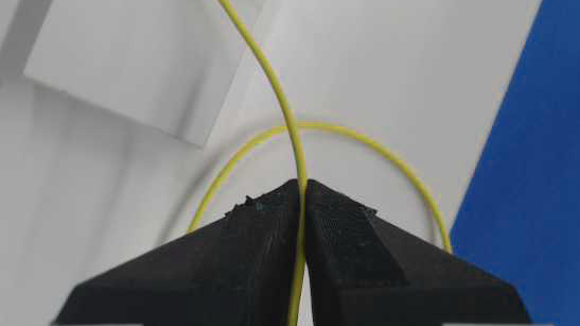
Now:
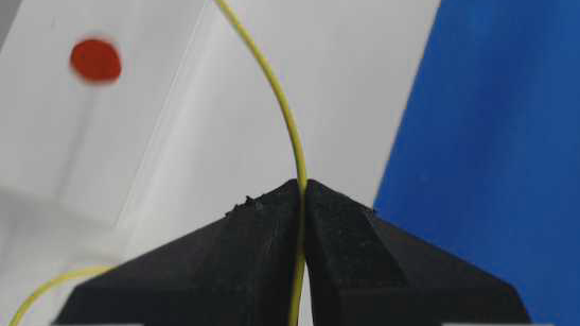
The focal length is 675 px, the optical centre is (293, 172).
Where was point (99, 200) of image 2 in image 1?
[187, 119]
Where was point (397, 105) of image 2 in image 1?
[522, 18]
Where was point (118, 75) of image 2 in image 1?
out of view
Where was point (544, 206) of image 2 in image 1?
out of view
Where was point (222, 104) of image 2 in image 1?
[322, 13]
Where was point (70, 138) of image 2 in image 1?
[156, 47]
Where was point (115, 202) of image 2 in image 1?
[205, 122]
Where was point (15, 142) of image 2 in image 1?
[94, 51]
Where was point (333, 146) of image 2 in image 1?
[447, 64]
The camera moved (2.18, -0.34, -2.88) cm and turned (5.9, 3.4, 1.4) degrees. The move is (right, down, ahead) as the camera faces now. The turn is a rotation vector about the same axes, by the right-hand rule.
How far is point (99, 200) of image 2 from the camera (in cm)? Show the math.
Match in image 1: (187, 119)
Lens distortion: small
Without the rotation = (187, 119) rotated by (-5.9, -3.4, -1.4) degrees = (145, 192)
Parallax in x = 145 - 99 = 46 px
Pixels from centre = 145 - 293 = -148 px
Depth = (focal length × move right - pixels from centre × move ahead) / parallax = (675 × 2.18 - (-148) × (-2.88)) / 46 = (1471.5 - 426.24) / 46 = 1045.26 / 46 = 22.7 cm
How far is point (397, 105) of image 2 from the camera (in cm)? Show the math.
Match in image 1: (522, 18)
Lens distortion: small
Without the rotation = (522, 18) rotated by (-5.9, -3.4, -1.4) degrees = (472, 87)
Parallax in x = 472 - 397 = 75 px
Pixels from centre = 472 - 293 = 179 px
Depth = (focal length × move right - pixels from centre × move ahead) / parallax = (675 × 2.18 - 179 × (-2.88)) / 75 = (1471.5 - (-515.52)) / 75 = 1987.02 / 75 = 26.5 cm
